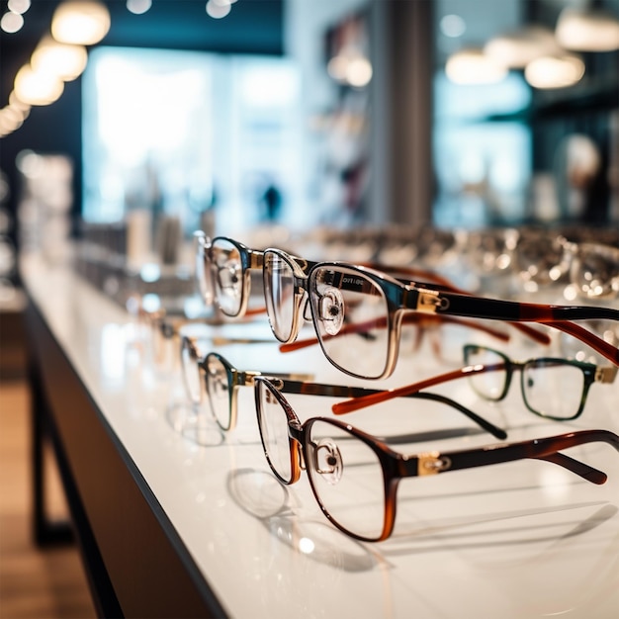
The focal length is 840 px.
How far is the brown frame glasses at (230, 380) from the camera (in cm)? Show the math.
Edge pixels: (180, 364), (506, 438)
True size ≈ 22.5 cm
Size in pixels = sqrt((506 - 180)^2 + (438 - 364)^2) = 334 px
Distance from the camera = focal length * true size / size in pixels = 840 * 22.5 / 334 = 56.6 cm
